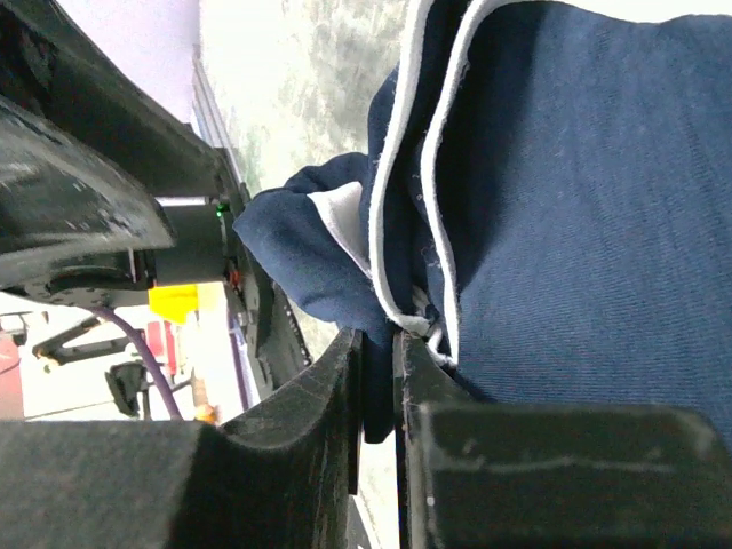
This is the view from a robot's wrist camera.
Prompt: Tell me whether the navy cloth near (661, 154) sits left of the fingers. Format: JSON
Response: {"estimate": false}

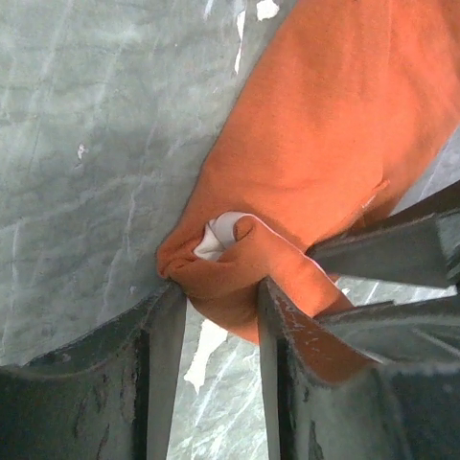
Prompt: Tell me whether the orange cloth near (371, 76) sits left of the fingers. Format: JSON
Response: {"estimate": false}

